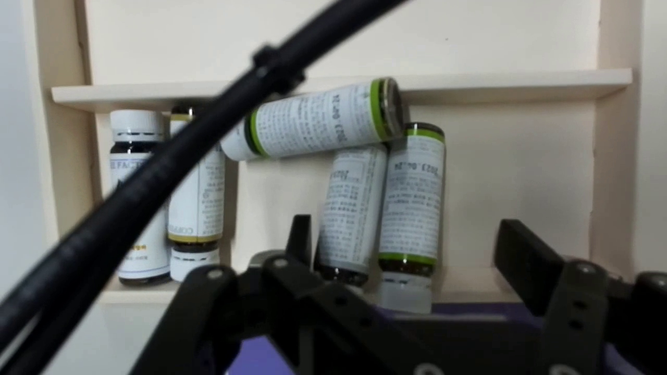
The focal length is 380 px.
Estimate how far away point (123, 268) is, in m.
0.172
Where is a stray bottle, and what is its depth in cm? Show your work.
Pixel: (415, 164)
Endpoints: (382, 214), (439, 219)
Span in pixels = √((439 - 382)² + (219 - 214)²) = 57 px
True span ≈ 2.5 cm
Depth = focal length · true span / span in pixels = 380 · 2.5 / 57 = 16.7 cm
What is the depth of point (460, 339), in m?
0.089
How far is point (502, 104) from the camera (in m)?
0.180
